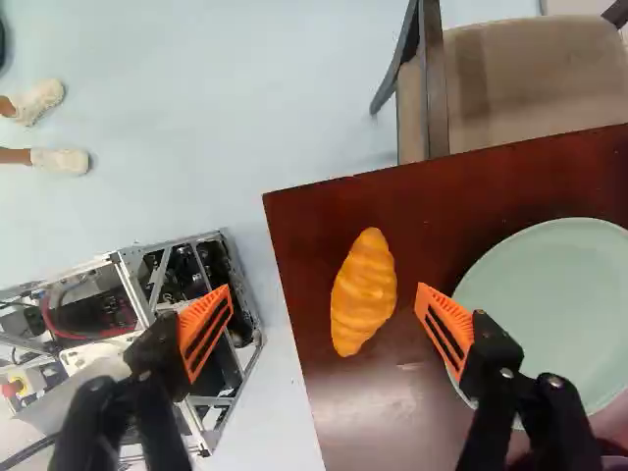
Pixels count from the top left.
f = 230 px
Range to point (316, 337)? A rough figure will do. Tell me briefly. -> Measured from the camera, point (316, 337) is 285 mm away.
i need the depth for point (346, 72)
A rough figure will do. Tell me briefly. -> Looking through the camera, point (346, 72) is about 875 mm away.
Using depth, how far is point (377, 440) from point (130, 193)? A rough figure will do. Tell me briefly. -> From point (377, 440) to point (130, 193) it is 1242 mm.
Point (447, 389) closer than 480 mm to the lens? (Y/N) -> Y
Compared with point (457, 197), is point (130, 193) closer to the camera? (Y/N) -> N
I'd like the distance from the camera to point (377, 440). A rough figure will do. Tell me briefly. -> In camera coordinates, point (377, 440) has a depth of 306 mm.
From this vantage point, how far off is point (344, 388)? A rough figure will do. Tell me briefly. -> The camera is separated from point (344, 388) by 295 mm.
